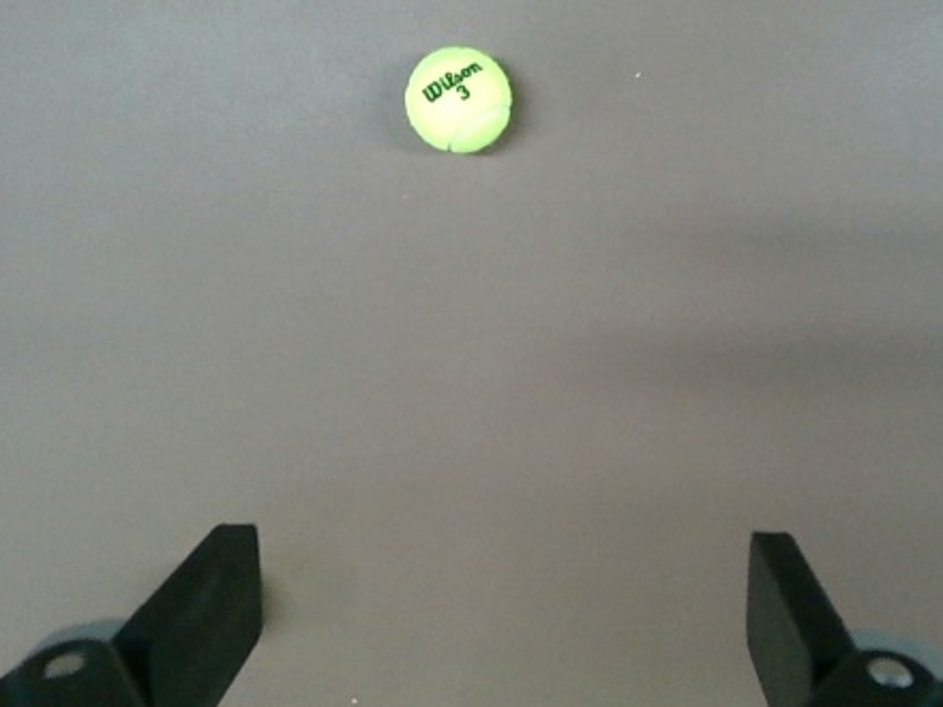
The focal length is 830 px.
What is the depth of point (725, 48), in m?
0.579
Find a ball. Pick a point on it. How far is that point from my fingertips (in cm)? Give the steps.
Where the fingertips would meet: pixel (505, 578), depth ≈ 16.4 cm
Ball: pixel (457, 99), depth ≈ 52.0 cm
Forward = object depth − fingertip depth = 52.0 − 16.4 = 35.6 cm
Right of the fingertips ≈ -5.2 cm
Down from the fingertips ≈ -16.5 cm
Straight-line distance = √(forward² + right² + down²) = √(35.6² + (-5.2)² + (-16.5)²) = 39.6 cm
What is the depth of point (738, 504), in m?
0.632
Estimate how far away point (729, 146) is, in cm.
58.9
